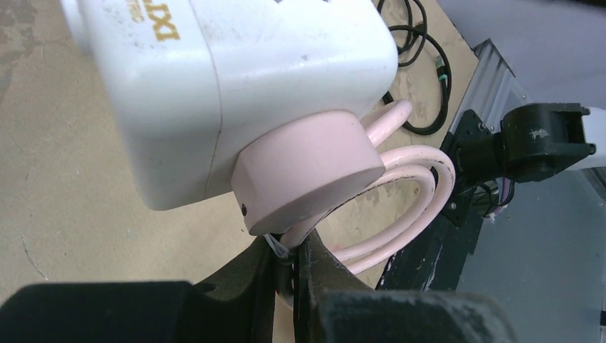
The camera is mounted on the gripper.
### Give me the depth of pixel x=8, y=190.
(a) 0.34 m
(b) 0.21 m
b

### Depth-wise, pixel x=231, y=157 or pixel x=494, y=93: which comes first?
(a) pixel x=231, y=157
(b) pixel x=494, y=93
a

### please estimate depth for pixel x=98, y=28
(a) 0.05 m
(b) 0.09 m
a

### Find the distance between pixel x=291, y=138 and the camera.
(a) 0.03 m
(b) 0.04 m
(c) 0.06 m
c

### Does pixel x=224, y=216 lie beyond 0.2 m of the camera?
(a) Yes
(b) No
a

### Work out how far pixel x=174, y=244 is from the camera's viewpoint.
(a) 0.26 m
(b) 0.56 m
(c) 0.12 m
a

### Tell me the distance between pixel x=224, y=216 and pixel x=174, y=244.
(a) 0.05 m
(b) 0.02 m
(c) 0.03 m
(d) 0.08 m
a

